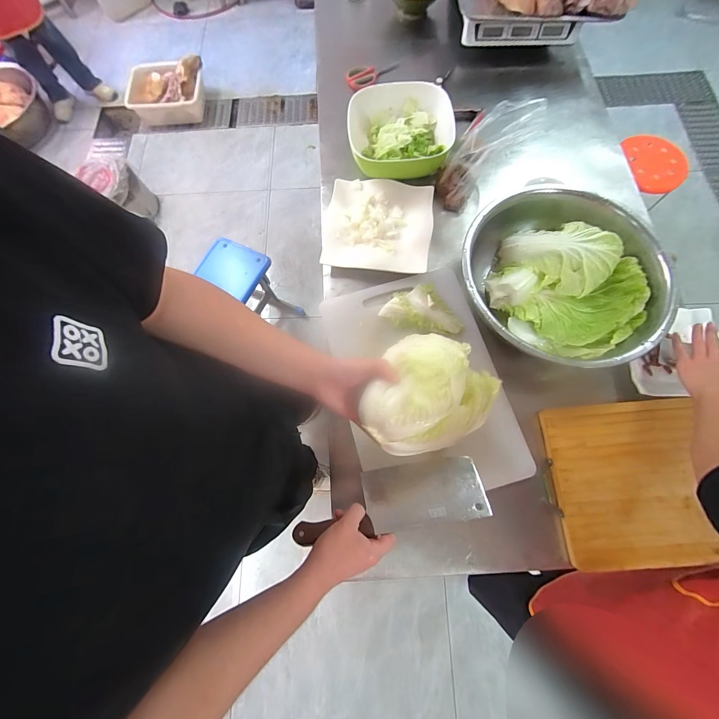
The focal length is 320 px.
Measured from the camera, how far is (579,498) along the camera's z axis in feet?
1.924

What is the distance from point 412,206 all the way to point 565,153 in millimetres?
445

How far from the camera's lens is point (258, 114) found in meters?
2.116

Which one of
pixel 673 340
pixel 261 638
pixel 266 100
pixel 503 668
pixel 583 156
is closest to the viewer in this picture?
pixel 261 638

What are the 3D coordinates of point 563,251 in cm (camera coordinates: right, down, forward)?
(41.7, -22.2, 65.6)

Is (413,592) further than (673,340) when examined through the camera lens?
Yes

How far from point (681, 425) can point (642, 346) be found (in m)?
0.192

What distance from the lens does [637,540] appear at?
1.827 ft

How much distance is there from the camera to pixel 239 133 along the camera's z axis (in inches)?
80.57

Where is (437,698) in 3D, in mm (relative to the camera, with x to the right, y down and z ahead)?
(280, 1222, 1157)

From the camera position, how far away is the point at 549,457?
1.988 ft

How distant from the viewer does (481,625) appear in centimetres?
126.3

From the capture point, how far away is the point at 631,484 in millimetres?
586

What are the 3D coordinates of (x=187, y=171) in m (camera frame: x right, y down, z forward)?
(-1.070, -1.164, 1.989)

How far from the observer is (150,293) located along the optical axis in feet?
1.167

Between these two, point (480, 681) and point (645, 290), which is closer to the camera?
point (645, 290)

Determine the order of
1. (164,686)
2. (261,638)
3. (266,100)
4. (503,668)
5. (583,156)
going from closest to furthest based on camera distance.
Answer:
(164,686) → (261,638) → (583,156) → (503,668) → (266,100)

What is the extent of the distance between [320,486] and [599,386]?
3.450 ft

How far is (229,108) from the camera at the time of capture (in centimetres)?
205.7

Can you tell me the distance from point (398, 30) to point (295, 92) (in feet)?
4.575

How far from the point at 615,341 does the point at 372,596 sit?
1302mm

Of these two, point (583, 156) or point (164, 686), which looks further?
point (583, 156)

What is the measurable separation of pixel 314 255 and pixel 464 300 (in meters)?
1.146
